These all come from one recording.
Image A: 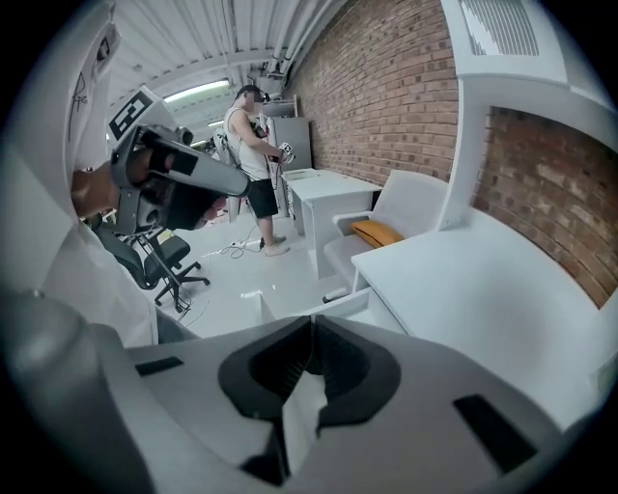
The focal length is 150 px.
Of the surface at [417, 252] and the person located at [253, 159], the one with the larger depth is the person located at [253, 159].
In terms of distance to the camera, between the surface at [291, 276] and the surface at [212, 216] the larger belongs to the surface at [291, 276].
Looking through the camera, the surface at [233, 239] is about 200.4 cm away.
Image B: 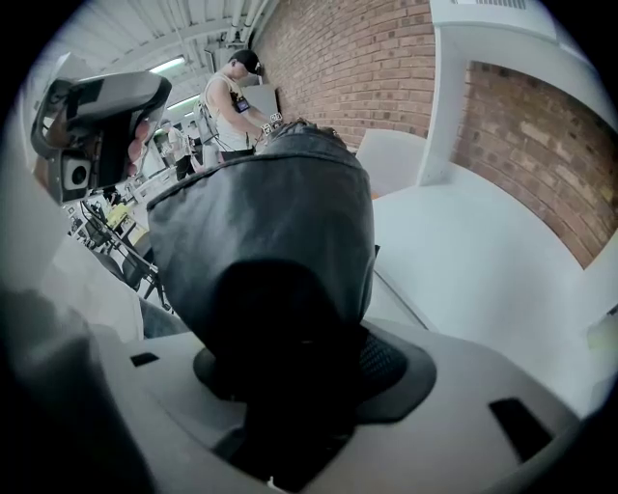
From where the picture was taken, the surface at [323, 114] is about 102.3 cm away.
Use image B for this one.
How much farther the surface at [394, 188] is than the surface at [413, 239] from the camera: 43.1 cm.
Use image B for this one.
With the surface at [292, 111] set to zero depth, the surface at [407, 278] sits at -120.6 cm.
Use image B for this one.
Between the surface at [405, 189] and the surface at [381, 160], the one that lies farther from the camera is the surface at [381, 160].
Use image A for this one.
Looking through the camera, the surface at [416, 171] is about 69.5 cm away.
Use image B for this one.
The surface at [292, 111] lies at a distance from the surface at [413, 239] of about 204.9 cm.
